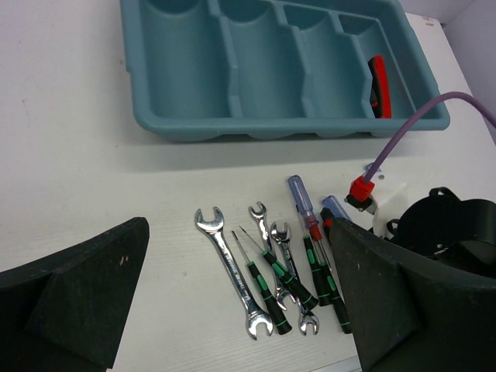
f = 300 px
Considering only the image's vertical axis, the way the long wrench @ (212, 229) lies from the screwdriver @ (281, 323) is up.
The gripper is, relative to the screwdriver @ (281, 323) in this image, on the left.
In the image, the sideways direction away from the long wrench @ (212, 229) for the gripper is right.
